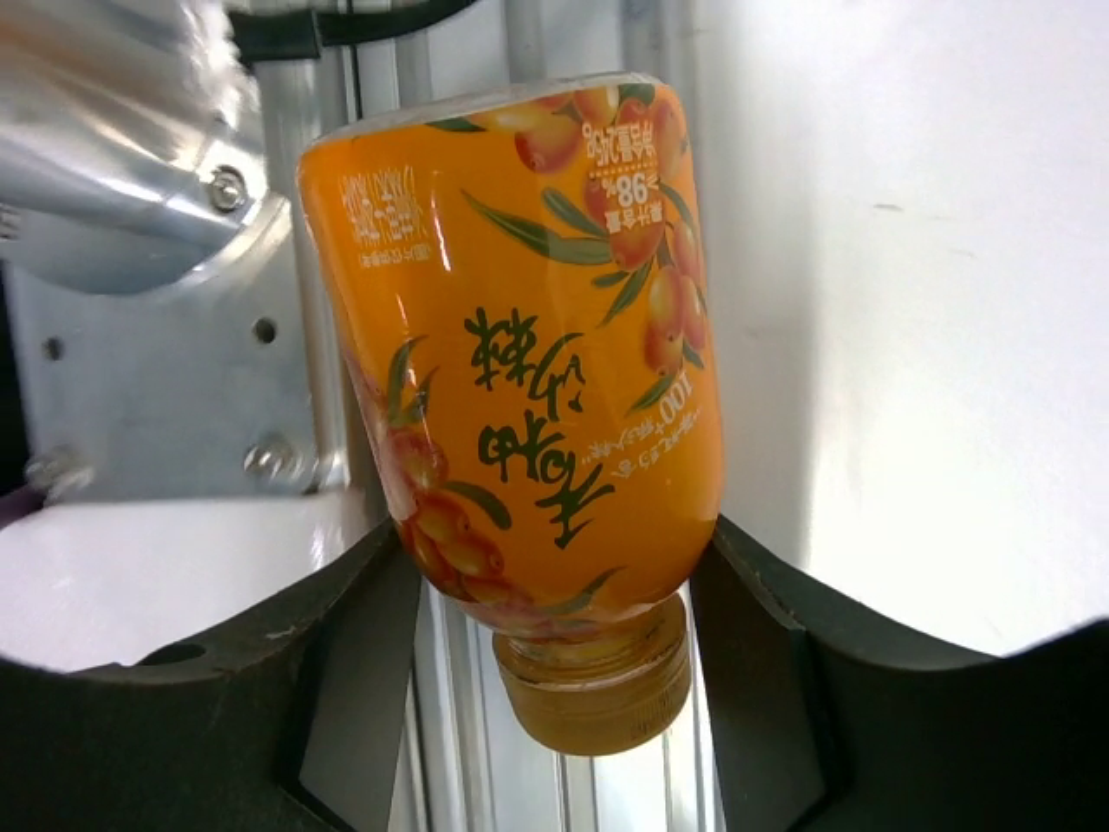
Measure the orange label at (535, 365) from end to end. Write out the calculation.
Actual size ≈ 7.6 cm
Endpoints: (483, 109), (589, 624)
Size in the image = sqrt((589 - 483)^2 + (624 - 109)^2) = 526 px
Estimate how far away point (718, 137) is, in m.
0.149
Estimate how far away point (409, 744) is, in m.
0.177
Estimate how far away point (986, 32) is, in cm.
13.8
